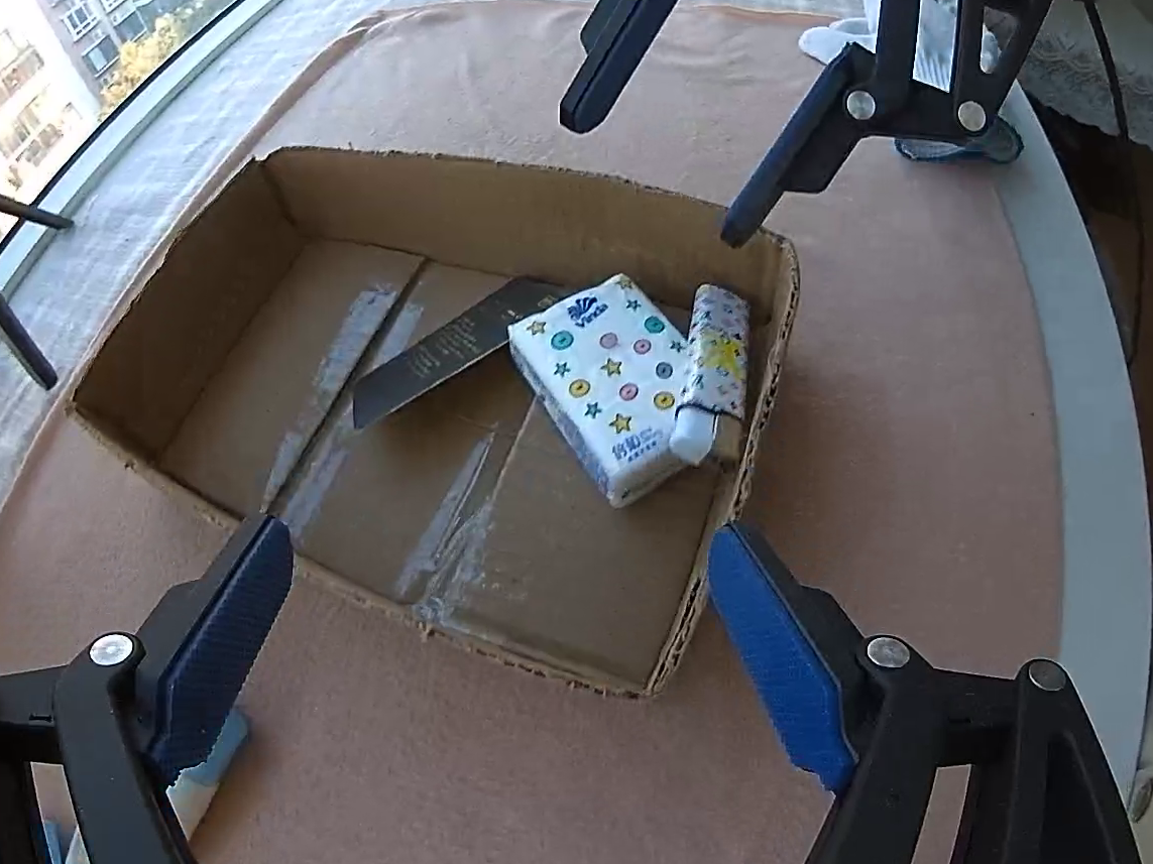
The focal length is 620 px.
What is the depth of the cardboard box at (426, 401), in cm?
23.1
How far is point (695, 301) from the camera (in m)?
0.226
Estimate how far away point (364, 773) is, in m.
0.173
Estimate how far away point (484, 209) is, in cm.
24.7
